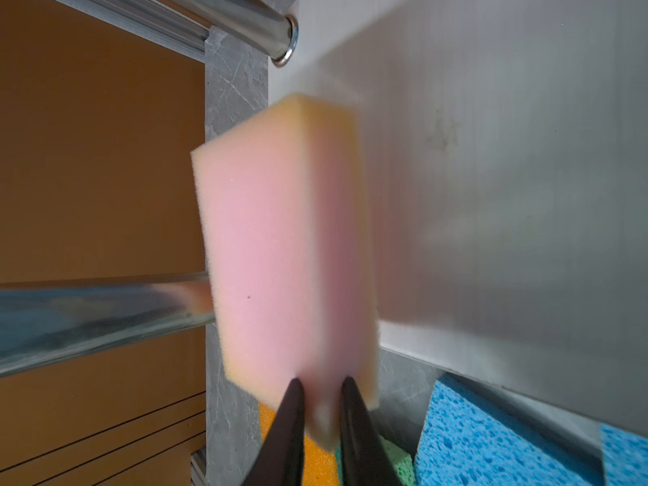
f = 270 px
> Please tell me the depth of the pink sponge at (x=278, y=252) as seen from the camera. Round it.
9 cm
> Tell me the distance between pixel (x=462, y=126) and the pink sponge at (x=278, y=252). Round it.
8 cm
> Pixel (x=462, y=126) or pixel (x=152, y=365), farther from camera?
Pixel (x=152, y=365)
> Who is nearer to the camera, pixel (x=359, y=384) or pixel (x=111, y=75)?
Pixel (x=359, y=384)
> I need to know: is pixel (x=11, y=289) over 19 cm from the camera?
No
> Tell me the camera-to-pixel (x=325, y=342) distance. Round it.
8 cm
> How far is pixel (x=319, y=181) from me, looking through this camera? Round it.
8 cm
